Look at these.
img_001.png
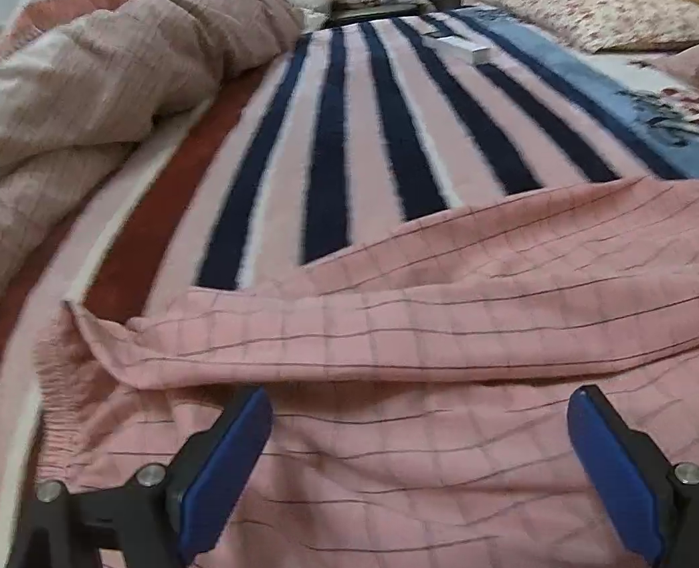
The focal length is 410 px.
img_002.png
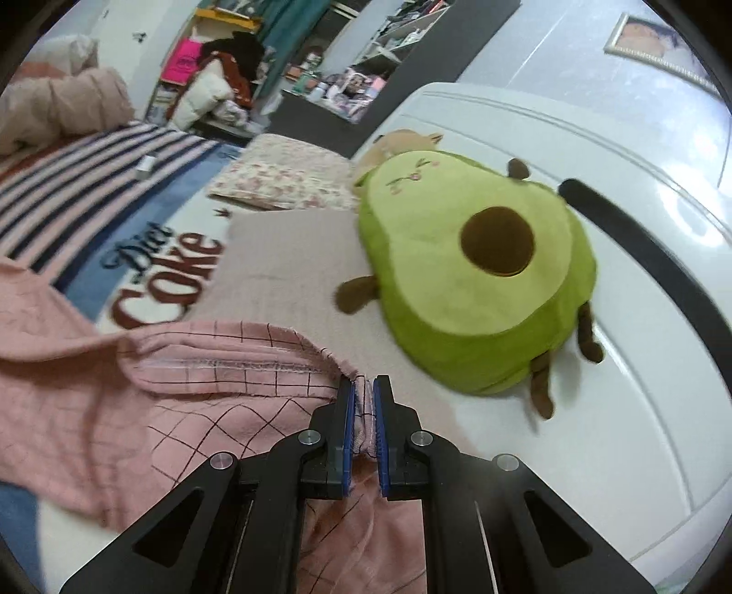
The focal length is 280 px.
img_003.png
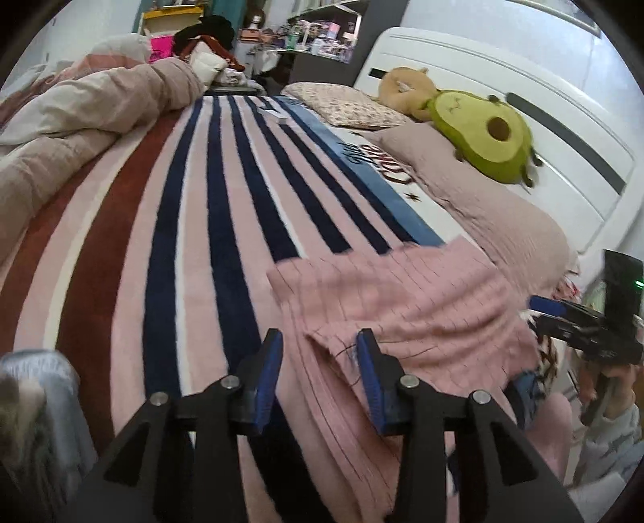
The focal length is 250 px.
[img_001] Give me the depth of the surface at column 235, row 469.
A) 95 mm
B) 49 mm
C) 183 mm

A

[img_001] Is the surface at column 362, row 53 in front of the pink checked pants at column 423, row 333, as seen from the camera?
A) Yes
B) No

B

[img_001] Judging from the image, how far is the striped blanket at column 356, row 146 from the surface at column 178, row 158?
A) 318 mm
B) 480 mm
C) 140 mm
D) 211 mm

D

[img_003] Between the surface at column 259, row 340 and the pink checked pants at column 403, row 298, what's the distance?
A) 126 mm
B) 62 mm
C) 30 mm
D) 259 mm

A

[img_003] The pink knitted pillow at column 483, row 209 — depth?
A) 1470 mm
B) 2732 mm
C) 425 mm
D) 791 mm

C

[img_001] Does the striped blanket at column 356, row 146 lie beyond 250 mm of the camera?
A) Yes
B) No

A

